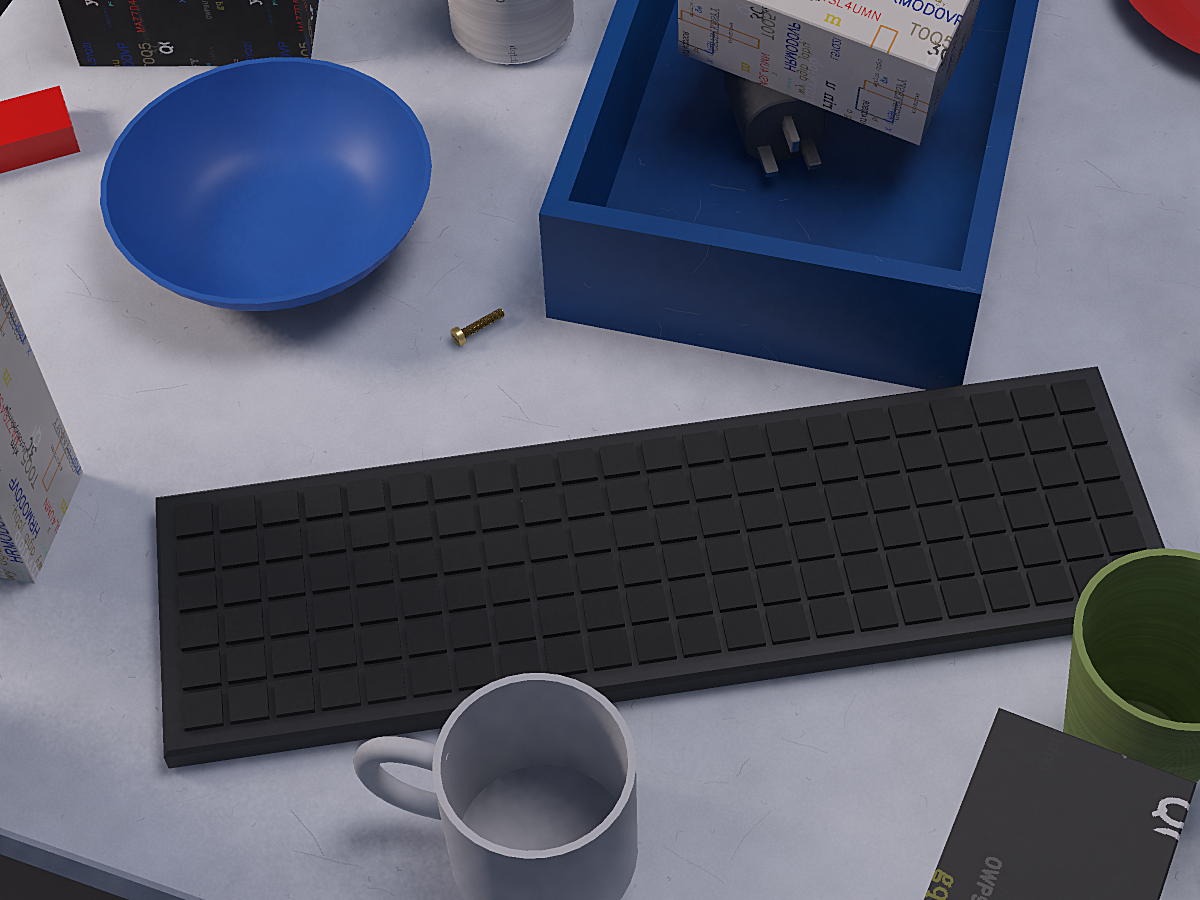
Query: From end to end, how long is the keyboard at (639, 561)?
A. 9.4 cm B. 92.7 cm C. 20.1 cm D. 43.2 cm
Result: D.
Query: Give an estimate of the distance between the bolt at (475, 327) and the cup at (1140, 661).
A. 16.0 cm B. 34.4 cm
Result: B.
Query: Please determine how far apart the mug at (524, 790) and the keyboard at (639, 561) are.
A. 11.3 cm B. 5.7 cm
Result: A.
